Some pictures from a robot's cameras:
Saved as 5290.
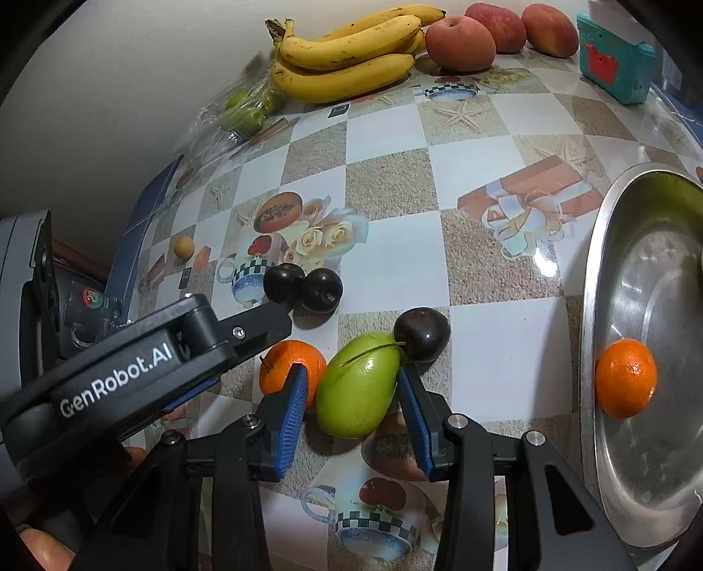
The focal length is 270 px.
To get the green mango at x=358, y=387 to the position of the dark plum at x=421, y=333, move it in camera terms 1.2 inches right, 0.9 inches up and 0.3 inches forward.
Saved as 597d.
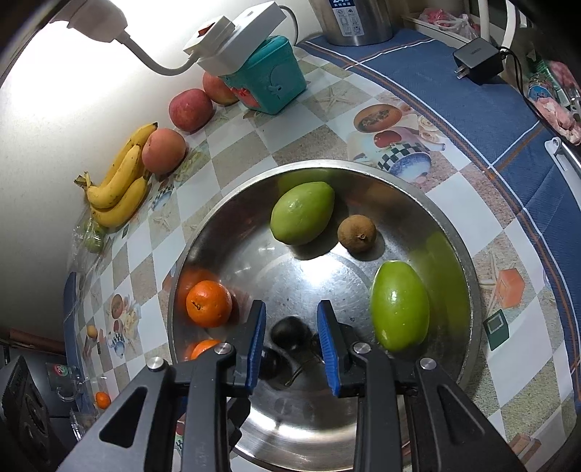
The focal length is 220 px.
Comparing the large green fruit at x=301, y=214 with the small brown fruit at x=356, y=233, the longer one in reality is the large green fruit.
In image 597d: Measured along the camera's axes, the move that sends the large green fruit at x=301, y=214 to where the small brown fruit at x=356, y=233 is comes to 1.4 inches right, 0.5 inches down and 0.4 inches back.
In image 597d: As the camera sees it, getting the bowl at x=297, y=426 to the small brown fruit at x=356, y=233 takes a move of 1.5 inches right, 5.9 inches up and 0.3 inches forward.
